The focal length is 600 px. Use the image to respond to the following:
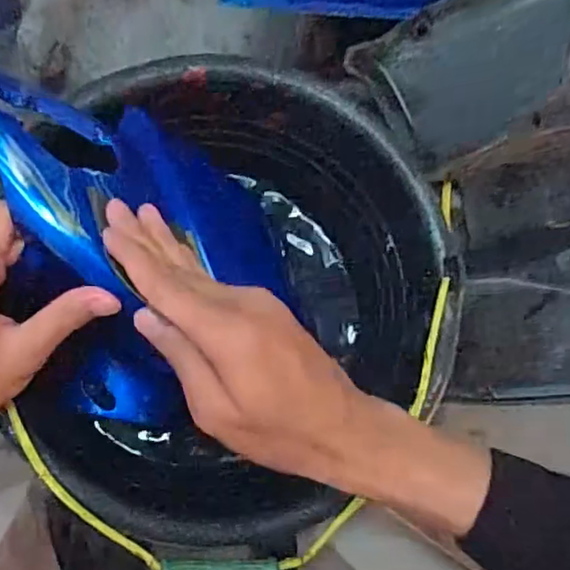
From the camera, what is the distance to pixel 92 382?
16.28 inches

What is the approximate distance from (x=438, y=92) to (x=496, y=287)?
0.206 metres

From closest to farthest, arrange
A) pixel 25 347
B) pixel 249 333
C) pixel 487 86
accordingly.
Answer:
1. pixel 249 333
2. pixel 25 347
3. pixel 487 86

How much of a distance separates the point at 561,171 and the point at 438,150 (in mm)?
126

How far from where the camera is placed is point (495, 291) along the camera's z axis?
682 mm

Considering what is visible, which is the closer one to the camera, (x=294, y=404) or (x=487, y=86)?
(x=294, y=404)

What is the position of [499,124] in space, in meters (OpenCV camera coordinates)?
(0.202, -0.149, 0.663)

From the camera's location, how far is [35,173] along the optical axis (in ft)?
1.000

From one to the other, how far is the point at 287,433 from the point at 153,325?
86 mm

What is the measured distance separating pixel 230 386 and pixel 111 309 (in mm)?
89

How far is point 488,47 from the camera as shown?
2.102 feet

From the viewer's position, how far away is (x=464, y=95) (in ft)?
2.144

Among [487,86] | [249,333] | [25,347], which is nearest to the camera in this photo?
[249,333]

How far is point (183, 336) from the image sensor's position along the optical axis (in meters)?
0.286

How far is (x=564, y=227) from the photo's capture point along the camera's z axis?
68.7 cm

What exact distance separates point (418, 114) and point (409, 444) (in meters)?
0.438

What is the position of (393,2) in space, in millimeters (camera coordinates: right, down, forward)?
(93, -259, 642)

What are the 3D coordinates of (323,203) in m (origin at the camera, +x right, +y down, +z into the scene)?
(0.027, -0.063, 0.536)

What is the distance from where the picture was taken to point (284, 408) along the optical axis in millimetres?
279

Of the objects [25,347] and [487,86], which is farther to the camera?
[487,86]

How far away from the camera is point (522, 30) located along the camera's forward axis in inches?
25.02

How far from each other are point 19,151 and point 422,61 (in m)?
0.446
